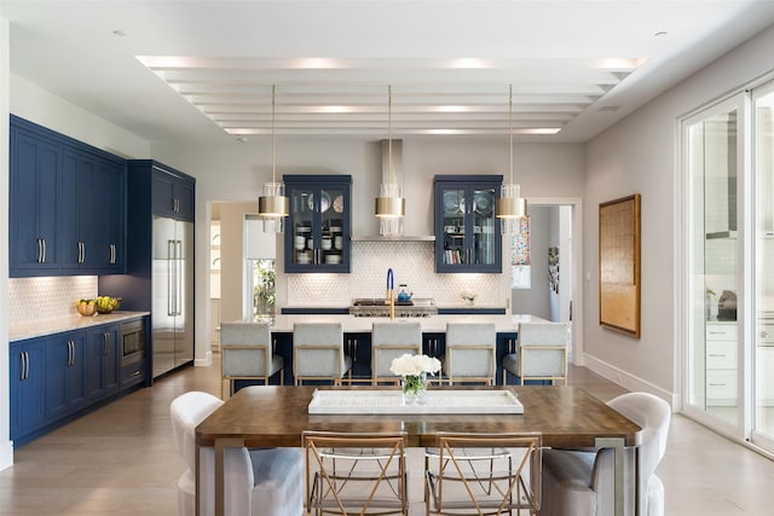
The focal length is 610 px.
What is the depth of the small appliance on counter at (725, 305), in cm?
488.3
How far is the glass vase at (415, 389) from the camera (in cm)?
285.0
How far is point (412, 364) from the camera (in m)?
2.814
